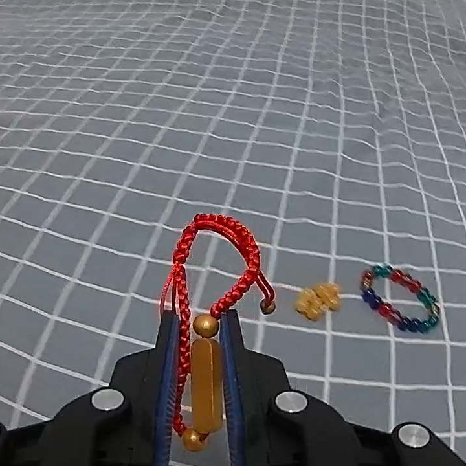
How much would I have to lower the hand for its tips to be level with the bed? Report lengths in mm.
approximately 132mm

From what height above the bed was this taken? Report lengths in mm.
approximately 251mm

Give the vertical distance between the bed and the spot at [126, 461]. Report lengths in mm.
approximately 177mm

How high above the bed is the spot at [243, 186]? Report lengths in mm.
approximately 0mm

